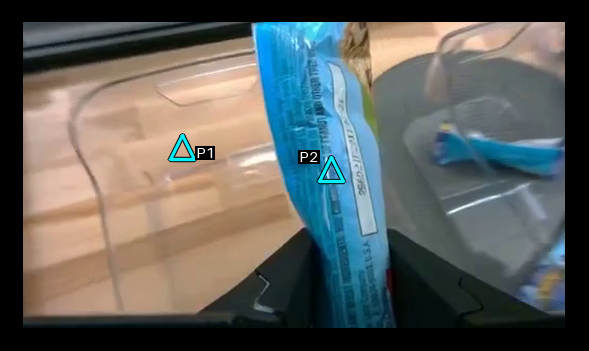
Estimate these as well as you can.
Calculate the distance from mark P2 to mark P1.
about 25.2 centimetres
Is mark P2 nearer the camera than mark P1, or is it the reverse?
mark P2
